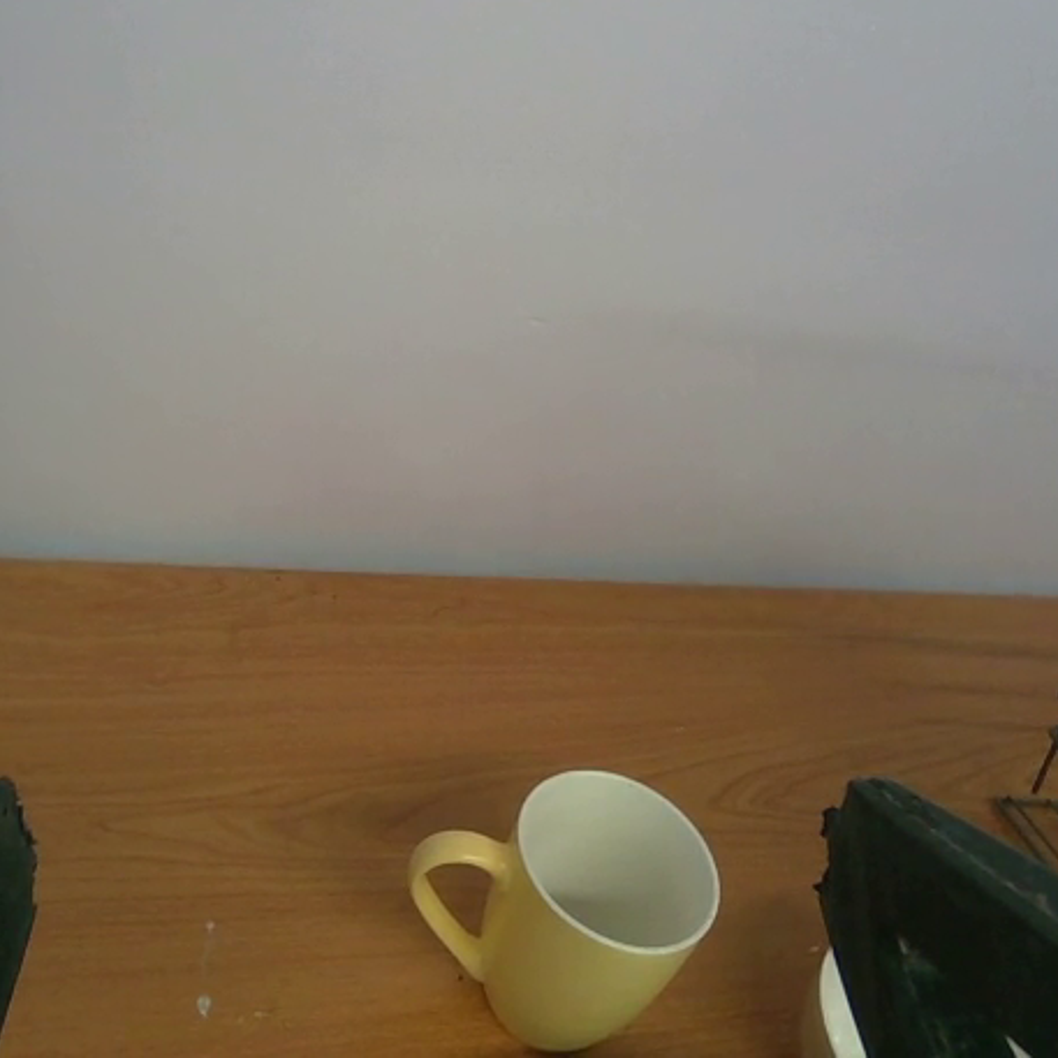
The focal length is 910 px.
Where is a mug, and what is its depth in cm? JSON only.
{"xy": [603, 894], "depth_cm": 39.1}
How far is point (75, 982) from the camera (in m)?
0.369
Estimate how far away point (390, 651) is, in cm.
56.9
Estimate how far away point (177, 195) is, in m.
0.473
